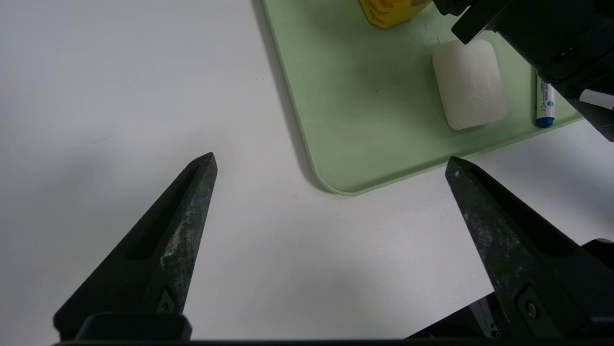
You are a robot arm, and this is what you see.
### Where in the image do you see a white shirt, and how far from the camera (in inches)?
I can't find the white shirt in this picture.

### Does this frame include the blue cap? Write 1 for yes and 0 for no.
1

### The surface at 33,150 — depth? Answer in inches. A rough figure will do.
Around 8 in.

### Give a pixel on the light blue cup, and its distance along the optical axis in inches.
I can't see the light blue cup here.

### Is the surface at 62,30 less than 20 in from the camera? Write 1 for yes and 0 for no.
1

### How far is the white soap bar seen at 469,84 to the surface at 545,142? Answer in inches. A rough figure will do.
6 in

